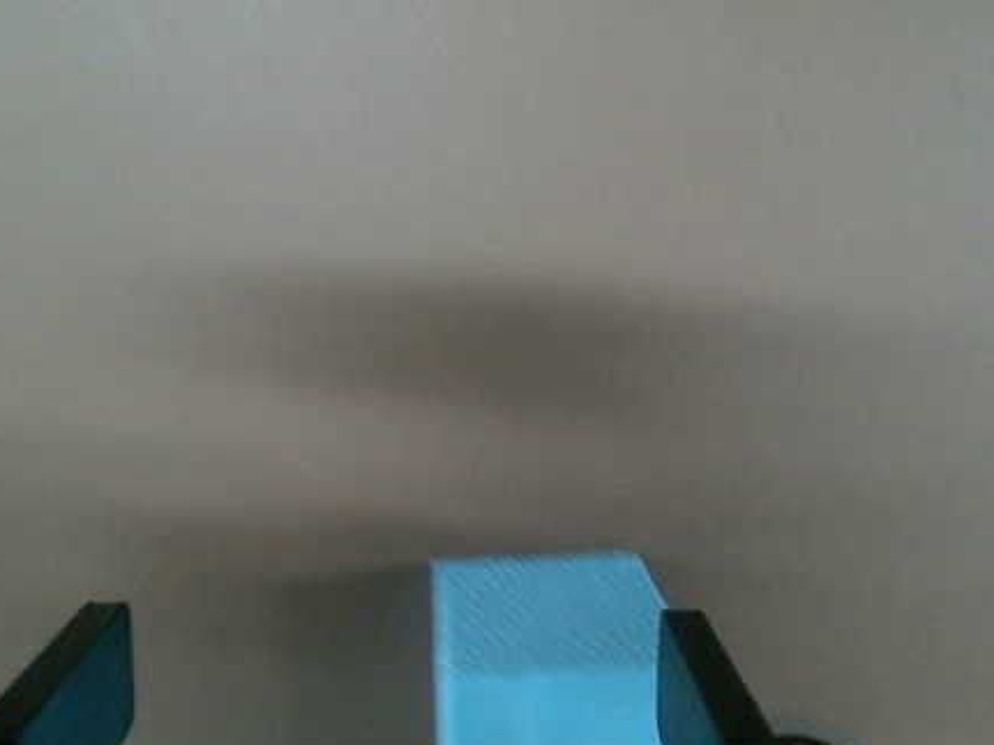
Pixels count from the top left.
(1) Looking at this frame, how far are the fingertips from the sky-blue block at (x=545, y=693)?
(a) 25 mm (b) 86 mm (c) 46 mm
Solution: c
